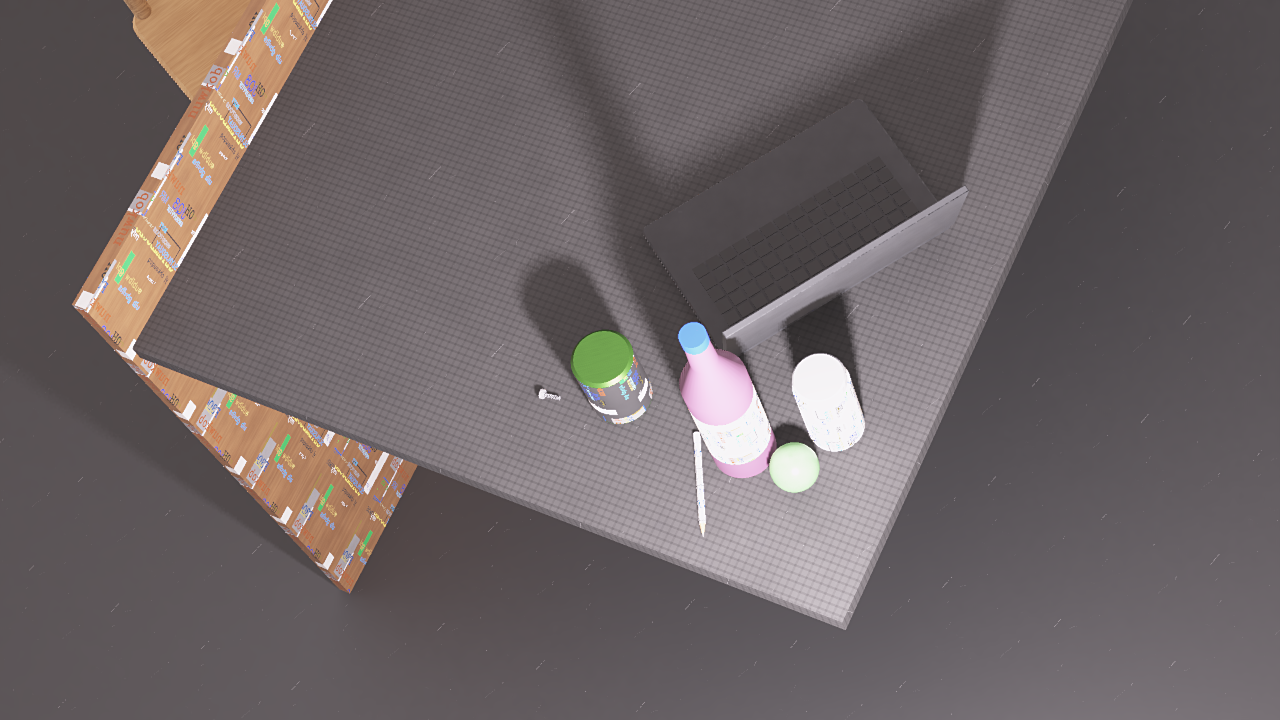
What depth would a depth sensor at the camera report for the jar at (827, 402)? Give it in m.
approx. 2.76 meters

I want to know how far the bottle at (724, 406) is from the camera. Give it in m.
approx. 2.72 meters

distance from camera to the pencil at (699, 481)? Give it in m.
approx. 2.89 meters

